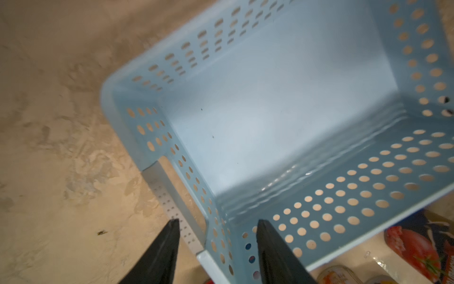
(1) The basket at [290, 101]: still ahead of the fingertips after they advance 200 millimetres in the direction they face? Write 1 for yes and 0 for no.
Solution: 0
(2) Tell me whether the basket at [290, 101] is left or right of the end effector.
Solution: right
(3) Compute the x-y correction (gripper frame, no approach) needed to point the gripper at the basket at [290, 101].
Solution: 86 millimetres right, 38 millimetres up
